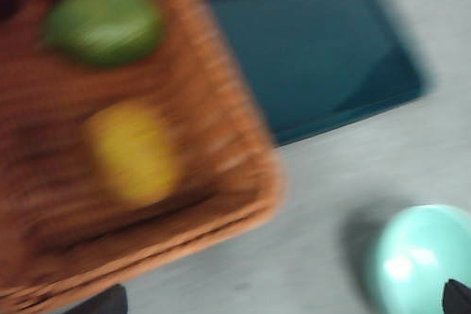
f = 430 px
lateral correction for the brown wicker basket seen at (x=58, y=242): Left
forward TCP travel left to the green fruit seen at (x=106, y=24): 208 mm
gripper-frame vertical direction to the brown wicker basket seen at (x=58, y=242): Down
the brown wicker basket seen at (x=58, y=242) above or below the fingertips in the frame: Above
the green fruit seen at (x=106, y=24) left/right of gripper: Left
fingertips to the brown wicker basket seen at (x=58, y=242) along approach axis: 147 mm
